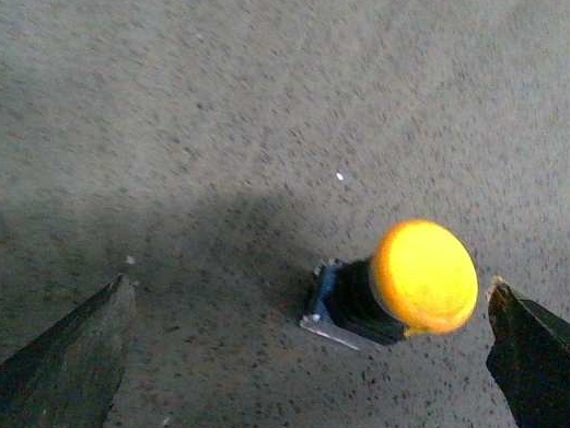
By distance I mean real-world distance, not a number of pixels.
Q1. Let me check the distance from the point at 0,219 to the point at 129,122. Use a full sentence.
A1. Measured point to point, the point at 0,219 and the point at 129,122 are 7.4 centimetres apart.

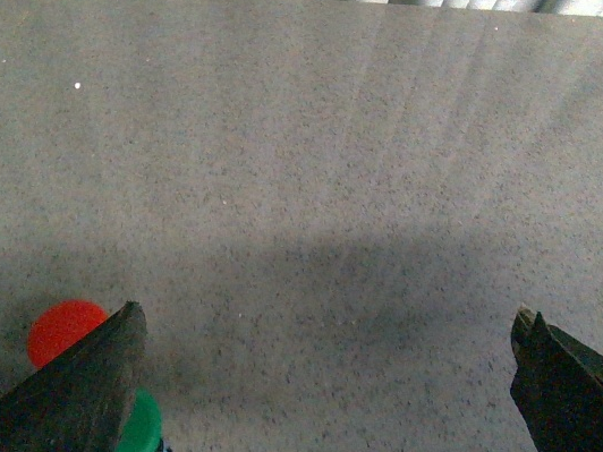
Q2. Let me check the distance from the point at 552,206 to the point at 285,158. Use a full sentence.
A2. Measured point to point, the point at 552,206 and the point at 285,158 are 24.9 centimetres apart.

